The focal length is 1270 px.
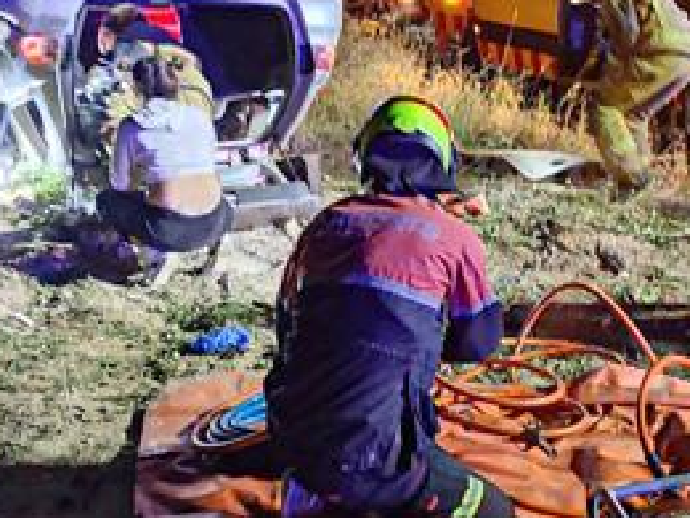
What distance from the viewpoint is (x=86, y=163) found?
6220mm

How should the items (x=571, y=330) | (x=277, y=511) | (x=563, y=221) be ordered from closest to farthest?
(x=277, y=511)
(x=571, y=330)
(x=563, y=221)

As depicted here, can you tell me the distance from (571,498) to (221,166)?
3.25 meters

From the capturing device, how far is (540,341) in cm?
515

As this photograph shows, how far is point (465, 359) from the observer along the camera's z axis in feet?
11.5

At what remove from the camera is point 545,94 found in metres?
9.91

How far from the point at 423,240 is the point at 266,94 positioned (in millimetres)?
3698

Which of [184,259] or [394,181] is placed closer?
[394,181]

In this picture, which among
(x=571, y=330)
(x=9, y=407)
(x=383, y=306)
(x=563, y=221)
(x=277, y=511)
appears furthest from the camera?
(x=563, y=221)

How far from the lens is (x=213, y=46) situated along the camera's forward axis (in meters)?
7.62

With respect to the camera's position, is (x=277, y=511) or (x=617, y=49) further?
(x=617, y=49)

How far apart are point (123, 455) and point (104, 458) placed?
61 mm

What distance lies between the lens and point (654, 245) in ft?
22.8

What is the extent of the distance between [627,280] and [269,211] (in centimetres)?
186

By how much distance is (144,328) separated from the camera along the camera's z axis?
18.5 feet

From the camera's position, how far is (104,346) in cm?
542

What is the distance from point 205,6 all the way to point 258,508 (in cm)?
354

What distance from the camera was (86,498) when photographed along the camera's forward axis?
419 cm

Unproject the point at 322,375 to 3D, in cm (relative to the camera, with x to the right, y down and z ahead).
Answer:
(-6, 31, 340)

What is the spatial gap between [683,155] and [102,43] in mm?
4260

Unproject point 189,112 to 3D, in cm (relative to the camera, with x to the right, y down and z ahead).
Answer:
(-67, -64, 565)

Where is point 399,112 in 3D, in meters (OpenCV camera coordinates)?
(0.15, -0.39, 3.43)

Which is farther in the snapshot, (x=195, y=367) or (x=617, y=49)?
(x=617, y=49)
